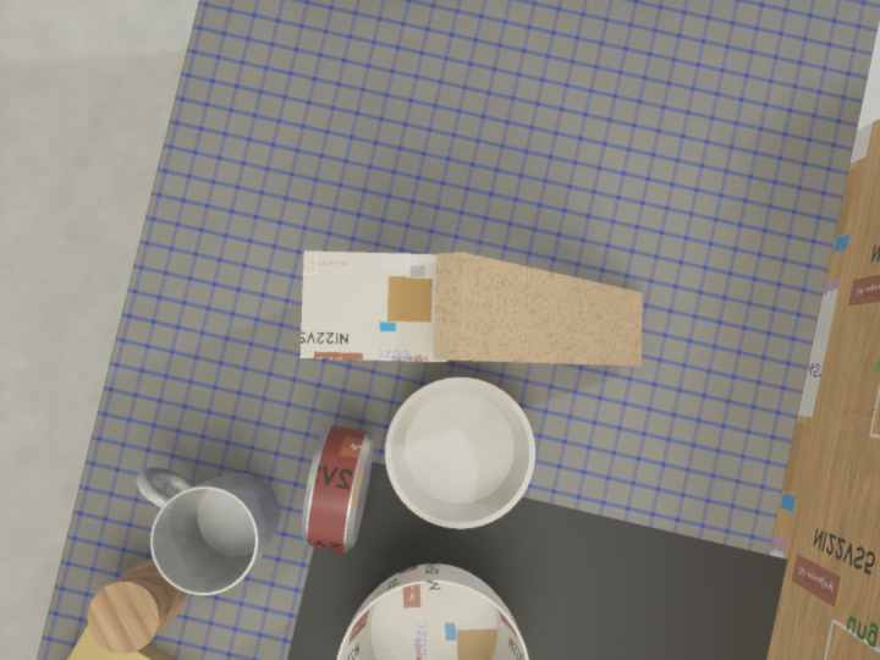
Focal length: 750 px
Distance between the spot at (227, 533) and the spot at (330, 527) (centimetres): 11.8
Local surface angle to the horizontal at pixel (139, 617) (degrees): 0
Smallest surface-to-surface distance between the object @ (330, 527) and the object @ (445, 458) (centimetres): 0.9
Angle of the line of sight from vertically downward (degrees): 2
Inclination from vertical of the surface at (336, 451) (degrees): 46
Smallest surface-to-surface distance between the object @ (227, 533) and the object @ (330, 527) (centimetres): 2.5
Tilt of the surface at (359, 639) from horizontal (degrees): 77
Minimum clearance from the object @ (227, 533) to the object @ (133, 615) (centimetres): 2.8
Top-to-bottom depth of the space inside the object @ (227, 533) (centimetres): 8.1
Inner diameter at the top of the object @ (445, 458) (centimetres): 10.1
